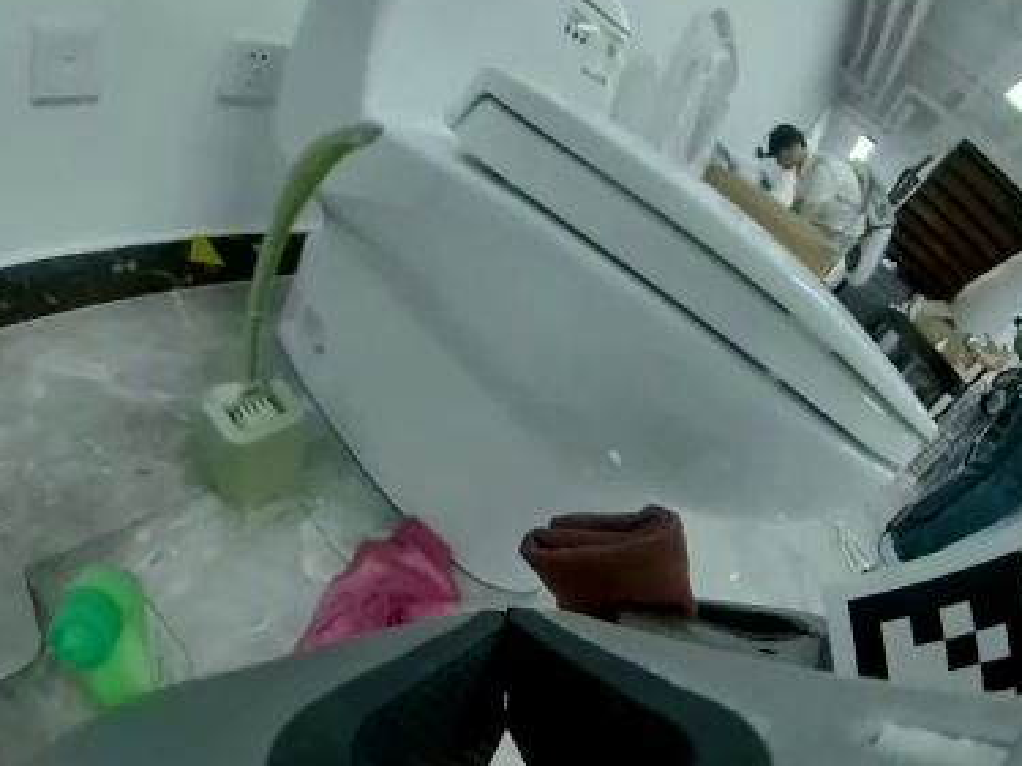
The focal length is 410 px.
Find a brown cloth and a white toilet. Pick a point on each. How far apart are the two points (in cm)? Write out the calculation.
Brown cloth: at (600, 565), depth ≈ 18.9 cm
White toilet: at (532, 323), depth ≈ 25.7 cm
Offset across the image ≈ 13.2 cm
Depth offset = 25.7 − 18.9 = 6.8 cm
Total distance = √(offset across the image² + depth offset²) = √(13.2² + 6.8²) = 14.8 cm
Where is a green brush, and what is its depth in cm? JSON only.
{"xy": [254, 442], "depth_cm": 35.8}
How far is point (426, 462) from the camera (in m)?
0.451
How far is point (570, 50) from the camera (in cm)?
42.3
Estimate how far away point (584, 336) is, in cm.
23.7
